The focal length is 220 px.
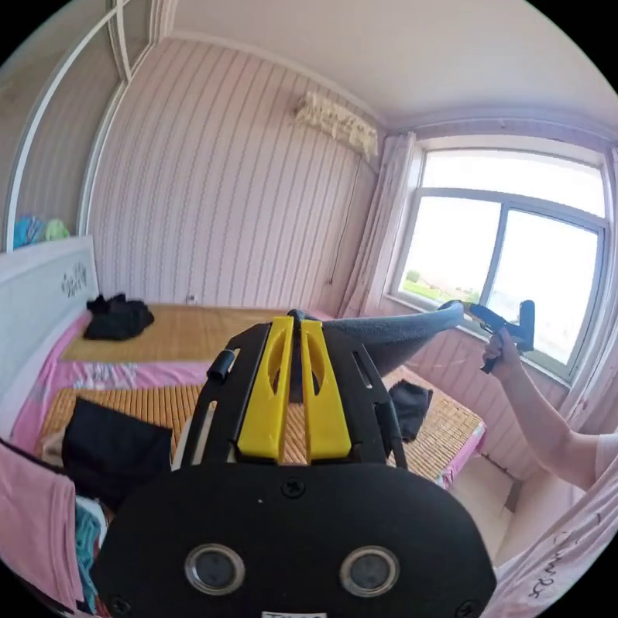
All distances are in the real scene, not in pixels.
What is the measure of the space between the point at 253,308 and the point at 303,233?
108.4 centimetres

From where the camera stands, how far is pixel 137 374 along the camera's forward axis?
0.901 meters

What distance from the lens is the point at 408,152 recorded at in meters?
2.339

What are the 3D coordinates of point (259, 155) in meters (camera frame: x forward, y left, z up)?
(1.953, 0.511, 1.636)

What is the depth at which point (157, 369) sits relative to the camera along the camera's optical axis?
1.001 meters

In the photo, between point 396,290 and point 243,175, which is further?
point 396,290

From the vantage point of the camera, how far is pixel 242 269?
2.323 meters

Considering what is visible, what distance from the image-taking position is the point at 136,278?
5.726ft

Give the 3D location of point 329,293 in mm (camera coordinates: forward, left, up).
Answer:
(3036, -288, 223)

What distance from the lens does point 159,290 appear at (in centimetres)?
190.5

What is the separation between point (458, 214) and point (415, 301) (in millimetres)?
1239

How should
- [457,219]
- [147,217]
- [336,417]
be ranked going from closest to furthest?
[336,417]
[147,217]
[457,219]

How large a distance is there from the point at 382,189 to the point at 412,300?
1589 mm

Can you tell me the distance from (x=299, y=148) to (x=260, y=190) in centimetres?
70.7

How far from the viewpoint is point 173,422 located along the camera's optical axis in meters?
0.723

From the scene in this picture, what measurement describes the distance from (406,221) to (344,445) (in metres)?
3.245

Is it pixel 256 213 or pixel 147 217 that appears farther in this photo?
pixel 256 213

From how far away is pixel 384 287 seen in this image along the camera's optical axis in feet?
9.230

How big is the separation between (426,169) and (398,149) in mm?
515

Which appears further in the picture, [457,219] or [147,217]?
[457,219]

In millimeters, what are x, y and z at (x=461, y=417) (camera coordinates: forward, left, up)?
(1179, -1062, -742)

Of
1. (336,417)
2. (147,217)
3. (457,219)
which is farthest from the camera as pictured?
(457,219)

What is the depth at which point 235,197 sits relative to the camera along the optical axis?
2020 mm
